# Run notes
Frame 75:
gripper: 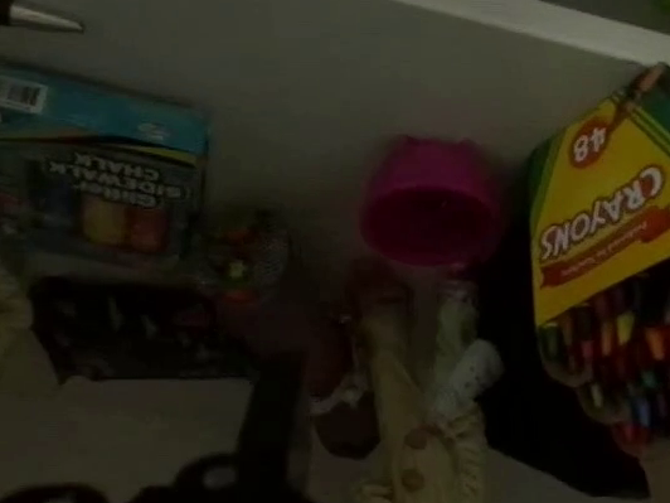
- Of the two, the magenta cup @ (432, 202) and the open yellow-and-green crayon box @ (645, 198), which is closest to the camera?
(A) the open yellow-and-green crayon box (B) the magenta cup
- (A)
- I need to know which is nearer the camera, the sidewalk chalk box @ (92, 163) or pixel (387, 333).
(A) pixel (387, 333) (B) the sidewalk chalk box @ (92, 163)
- (B)
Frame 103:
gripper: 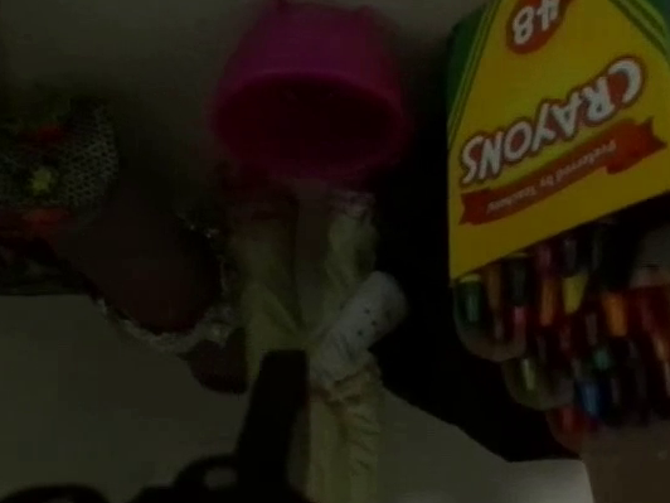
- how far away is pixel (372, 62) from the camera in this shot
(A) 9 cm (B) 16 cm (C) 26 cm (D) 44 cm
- (C)
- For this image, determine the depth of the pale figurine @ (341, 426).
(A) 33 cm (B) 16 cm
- (A)
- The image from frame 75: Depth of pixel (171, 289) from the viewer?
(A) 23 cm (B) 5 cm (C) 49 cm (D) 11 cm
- (C)
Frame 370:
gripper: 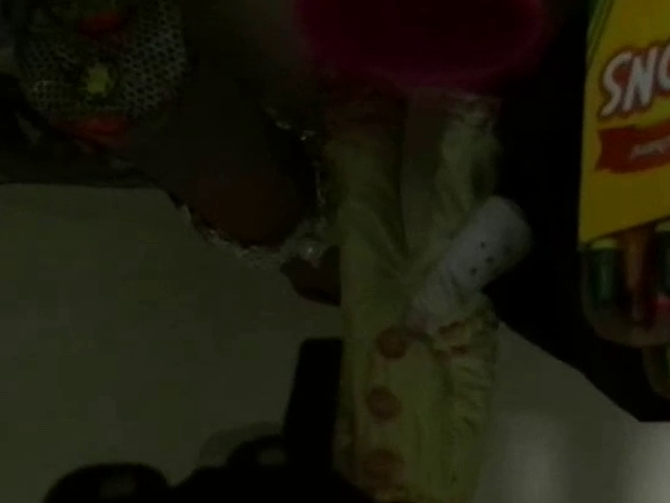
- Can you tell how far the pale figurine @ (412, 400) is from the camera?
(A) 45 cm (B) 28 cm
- (B)
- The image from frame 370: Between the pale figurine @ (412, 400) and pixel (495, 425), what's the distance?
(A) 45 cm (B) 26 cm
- (B)
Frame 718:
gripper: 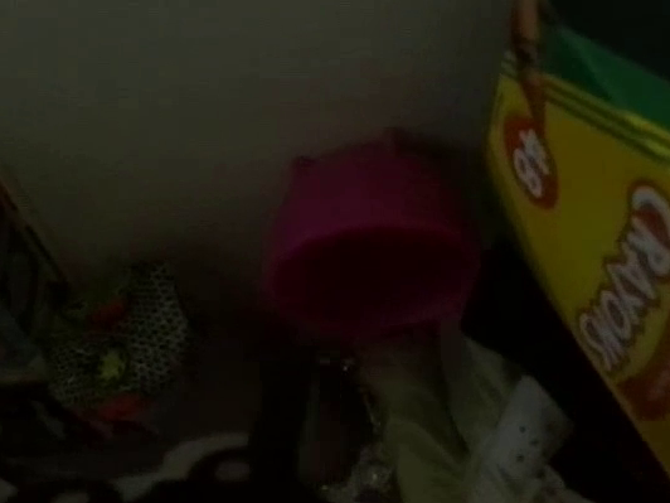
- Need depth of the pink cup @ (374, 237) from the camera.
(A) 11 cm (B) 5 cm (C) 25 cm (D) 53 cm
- (C)
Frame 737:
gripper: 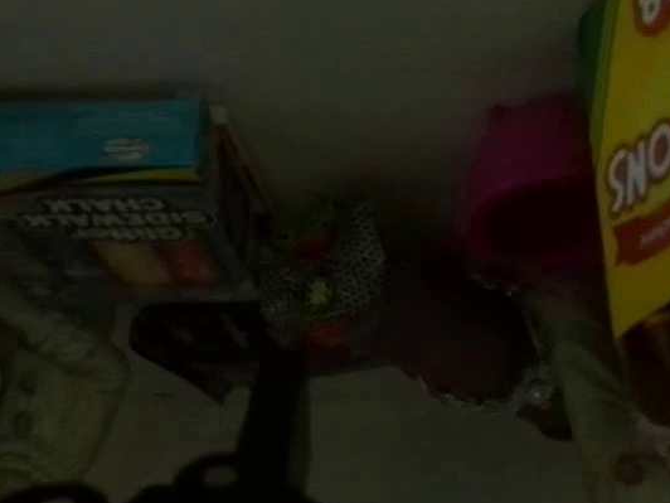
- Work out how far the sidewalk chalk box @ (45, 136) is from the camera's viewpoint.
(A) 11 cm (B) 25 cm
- (B)
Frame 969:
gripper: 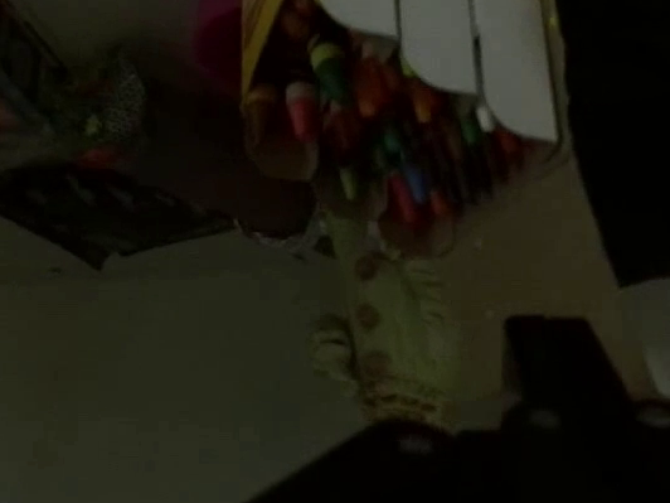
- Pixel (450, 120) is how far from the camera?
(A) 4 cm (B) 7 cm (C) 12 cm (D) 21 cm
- (D)
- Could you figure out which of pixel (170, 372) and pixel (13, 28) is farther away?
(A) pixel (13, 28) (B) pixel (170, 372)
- (B)
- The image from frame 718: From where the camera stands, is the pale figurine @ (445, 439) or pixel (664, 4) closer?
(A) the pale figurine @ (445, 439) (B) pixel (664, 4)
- (B)
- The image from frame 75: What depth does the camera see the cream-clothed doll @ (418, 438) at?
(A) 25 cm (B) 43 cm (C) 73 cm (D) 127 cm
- (B)
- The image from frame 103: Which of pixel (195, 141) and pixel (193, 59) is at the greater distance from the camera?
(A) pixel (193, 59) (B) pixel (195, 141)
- (B)
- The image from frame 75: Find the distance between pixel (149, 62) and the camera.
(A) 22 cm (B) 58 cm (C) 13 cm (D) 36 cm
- (D)
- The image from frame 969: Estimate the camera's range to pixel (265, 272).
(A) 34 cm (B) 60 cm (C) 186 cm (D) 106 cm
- (B)
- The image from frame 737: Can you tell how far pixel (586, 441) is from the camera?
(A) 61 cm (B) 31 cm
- (B)
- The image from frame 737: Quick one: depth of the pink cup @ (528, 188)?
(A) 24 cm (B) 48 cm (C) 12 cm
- (A)
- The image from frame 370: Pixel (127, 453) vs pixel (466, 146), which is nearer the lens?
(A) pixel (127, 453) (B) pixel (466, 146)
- (B)
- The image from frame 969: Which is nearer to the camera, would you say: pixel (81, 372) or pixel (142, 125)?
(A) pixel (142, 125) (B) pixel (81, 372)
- (A)
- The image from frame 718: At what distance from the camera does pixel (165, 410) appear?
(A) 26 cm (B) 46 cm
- (A)
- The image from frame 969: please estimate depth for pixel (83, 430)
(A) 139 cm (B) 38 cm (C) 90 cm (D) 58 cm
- (D)
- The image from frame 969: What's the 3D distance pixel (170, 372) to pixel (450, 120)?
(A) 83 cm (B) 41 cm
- (B)
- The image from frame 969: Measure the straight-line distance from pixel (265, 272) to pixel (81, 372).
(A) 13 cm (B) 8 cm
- (A)
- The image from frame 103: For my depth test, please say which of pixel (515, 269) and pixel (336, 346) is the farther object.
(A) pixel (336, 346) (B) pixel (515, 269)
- (A)
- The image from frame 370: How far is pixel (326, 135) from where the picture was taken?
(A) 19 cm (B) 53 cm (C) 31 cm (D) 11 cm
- (C)
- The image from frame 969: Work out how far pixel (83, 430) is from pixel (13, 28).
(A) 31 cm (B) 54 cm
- (A)
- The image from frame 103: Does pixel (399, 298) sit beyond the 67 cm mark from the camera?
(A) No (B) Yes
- (A)
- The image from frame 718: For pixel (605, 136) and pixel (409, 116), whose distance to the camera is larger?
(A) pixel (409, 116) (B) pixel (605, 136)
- (A)
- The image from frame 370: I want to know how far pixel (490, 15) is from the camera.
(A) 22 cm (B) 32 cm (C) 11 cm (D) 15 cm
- (A)
